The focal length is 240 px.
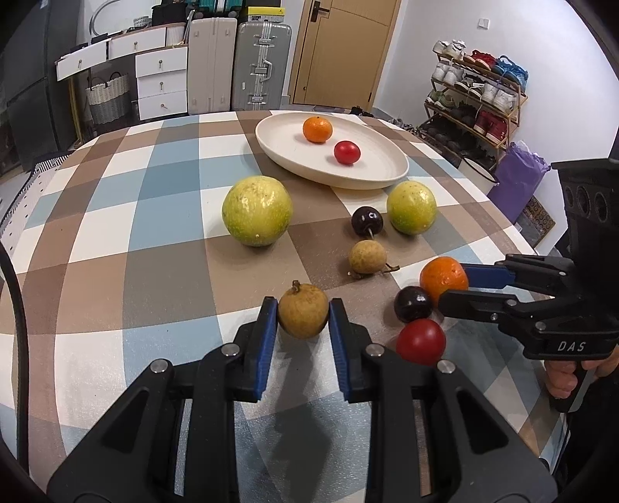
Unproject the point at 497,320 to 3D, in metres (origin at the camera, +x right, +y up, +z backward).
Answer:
(0.117, -0.047, -0.101)

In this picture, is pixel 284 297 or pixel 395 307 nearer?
pixel 284 297

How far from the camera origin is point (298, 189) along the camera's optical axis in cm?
23.4

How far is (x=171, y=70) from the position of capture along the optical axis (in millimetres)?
1014

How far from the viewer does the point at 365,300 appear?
0.523ft

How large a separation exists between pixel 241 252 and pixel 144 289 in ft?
0.249

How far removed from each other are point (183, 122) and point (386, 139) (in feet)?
1.064

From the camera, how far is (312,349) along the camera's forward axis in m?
0.130

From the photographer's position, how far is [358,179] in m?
0.213

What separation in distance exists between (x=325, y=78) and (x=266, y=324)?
2361 mm

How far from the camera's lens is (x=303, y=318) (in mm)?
109

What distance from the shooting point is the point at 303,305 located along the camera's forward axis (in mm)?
111

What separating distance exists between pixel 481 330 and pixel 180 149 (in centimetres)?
37.9

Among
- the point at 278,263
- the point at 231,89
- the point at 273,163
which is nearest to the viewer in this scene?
the point at 278,263

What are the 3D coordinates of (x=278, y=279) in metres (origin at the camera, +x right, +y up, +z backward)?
(-0.017, -0.026, -0.159)

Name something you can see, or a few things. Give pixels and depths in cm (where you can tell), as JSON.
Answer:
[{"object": "brown longan", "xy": [303, 315], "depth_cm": 10.9}, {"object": "checked tabletop", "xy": [116, 240], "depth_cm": 15.2}, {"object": "cream plate", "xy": [371, 174]}, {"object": "red cherry tomato", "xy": [347, 152], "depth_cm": 26.4}]

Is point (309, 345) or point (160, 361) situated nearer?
point (160, 361)

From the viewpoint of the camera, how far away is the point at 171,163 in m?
0.235
